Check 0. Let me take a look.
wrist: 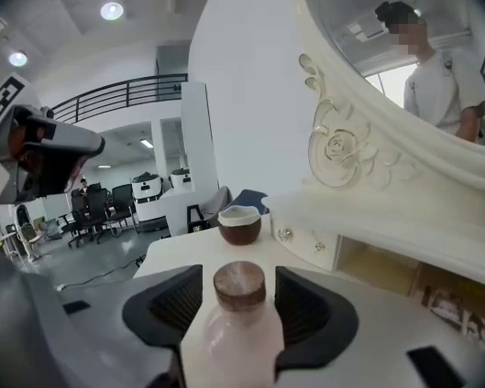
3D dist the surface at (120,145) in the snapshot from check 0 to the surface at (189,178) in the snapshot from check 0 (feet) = 10.8
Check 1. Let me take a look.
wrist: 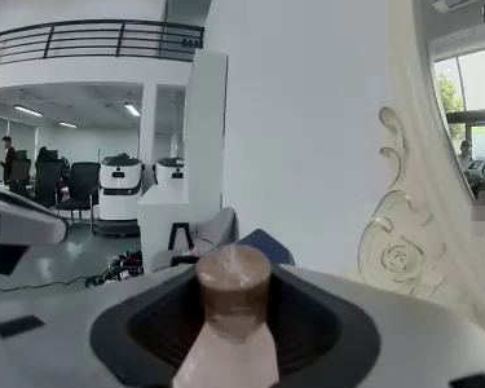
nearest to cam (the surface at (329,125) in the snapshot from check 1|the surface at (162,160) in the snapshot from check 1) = surface at (329,125) in the snapshot from check 1
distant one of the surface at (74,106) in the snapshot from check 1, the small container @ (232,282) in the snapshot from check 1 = surface at (74,106) in the snapshot from check 1
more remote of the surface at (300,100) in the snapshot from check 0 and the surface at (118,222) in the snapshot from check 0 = surface at (118,222) in the snapshot from check 0
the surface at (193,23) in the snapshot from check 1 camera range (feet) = 10.2
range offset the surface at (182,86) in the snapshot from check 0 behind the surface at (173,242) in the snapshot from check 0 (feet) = 2.7
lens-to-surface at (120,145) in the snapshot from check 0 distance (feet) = 11.2
